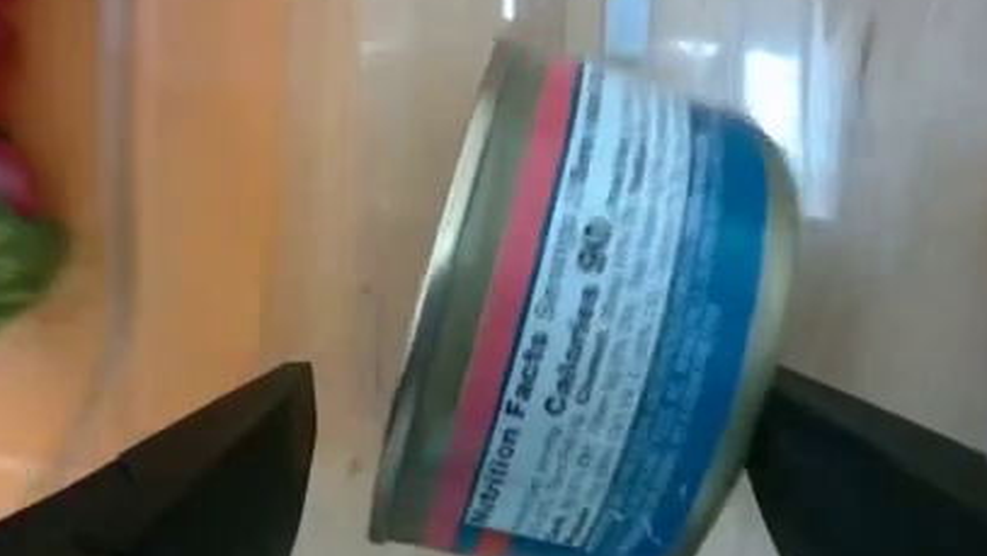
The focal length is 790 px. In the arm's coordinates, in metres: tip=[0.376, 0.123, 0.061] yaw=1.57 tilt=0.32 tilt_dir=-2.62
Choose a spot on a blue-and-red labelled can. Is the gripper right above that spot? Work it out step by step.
Blue-and-red labelled can: pixel (588, 316)
Where the gripper would land: (532, 389)
Error right in the image ≈ 0.008 m
Error up in the image ≈ 0.013 m
Image right, in the arm's axes = (cos(yaw), sin(yaw)) = (cos(1.57), sin(1.57)) = (0.001, 1.000)
Image up, in the arm's axes = (-sin(yaw), cos(yaw)) = (-1.000, 0.001)
Move = error right × image right + error up × image up = 0.008 × (0.001, 1.000) + 0.013 × (-1.000, 0.001) = (-0.013, 0.008) m
New position = tip + move = (0.376, 0.123) + (-0.013, 0.008) = (0.363, 0.131) m
Length of the move = √((-0.013)² + 0.008²) = 0.015 m
Lined up (within 0.02 m)? 0.015 < 0.02, so yes
